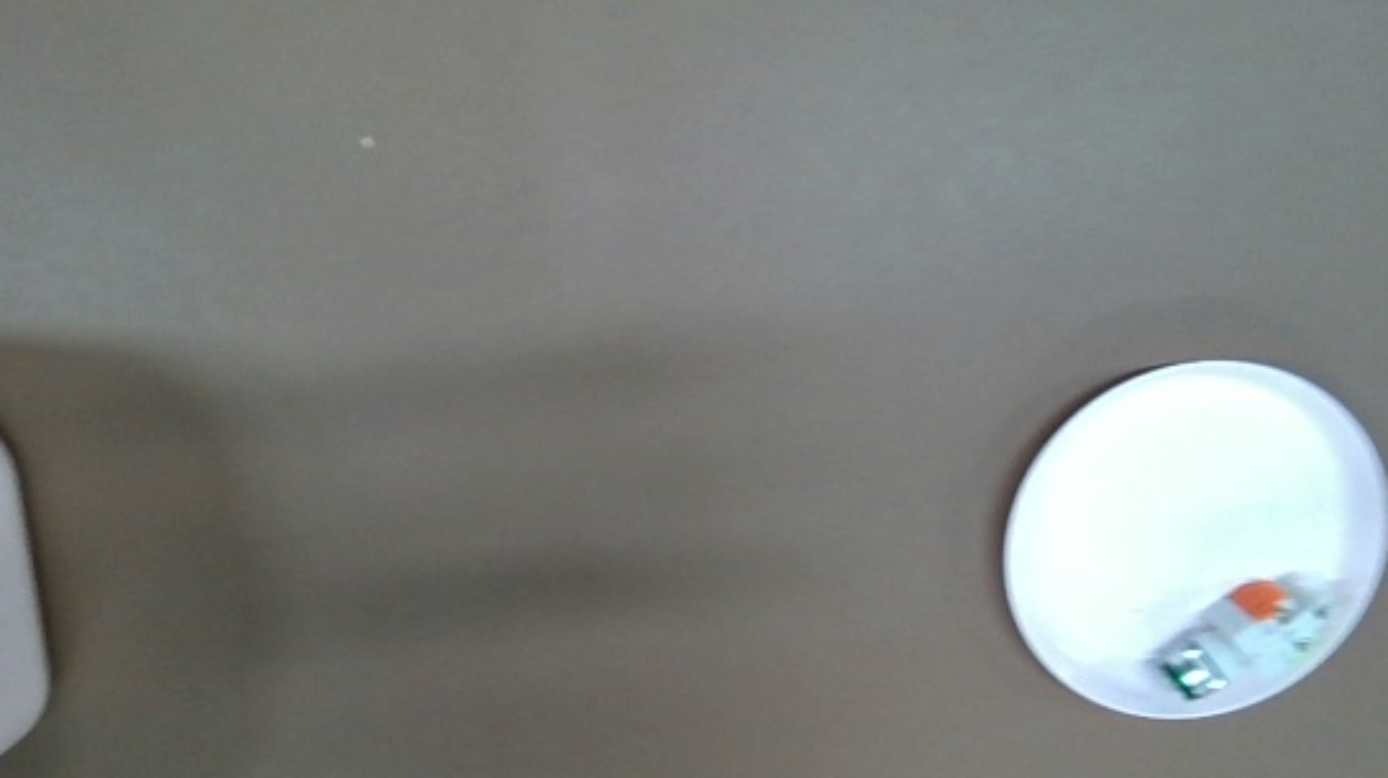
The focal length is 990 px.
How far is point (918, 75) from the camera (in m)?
0.45
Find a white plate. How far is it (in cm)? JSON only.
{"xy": [1199, 479], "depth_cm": 48.8}
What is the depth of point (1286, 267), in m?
0.46
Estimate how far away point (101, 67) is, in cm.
45.7
